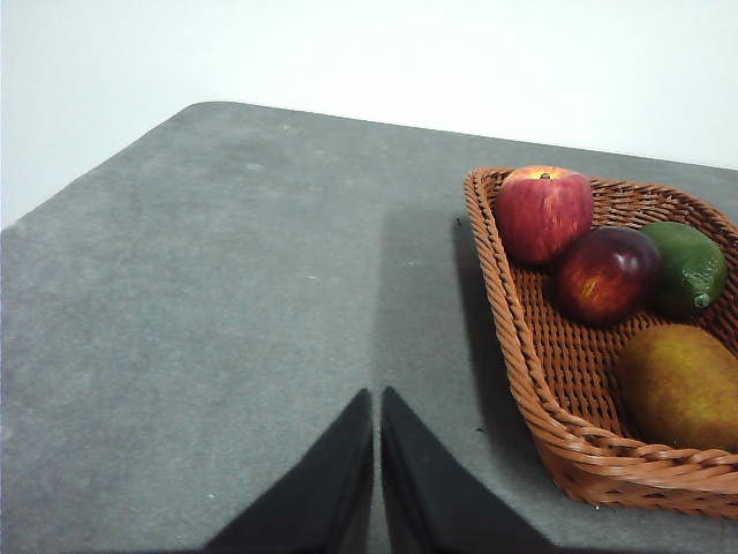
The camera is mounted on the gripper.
How much deeper does point (269, 231) sit in the image than point (135, 275)? Round it. Answer: The range offset of point (269, 231) beyond point (135, 275) is 3 inches.
Please tell me whether point (426, 103) or point (208, 244) is farther from the camera. Answer: Of point (426, 103) and point (208, 244), the more distant from the viewpoint is point (426, 103).
Depth order question: does point (281, 286) come after point (130, 59) going away from the camera? Answer yes or no. Answer: no
i need the depth for point (434, 229)
Round it. Answer: Seen from the camera, point (434, 229) lies at a depth of 18 inches.
How much is the distance from point (130, 59) to point (135, 275)? Round it. Answer: The distance from point (130, 59) to point (135, 275) is 18 inches.
What's the spatial distance between point (434, 229) and point (281, 286)? Round it. Answer: The direct distance between point (434, 229) and point (281, 286) works out to 6 inches.
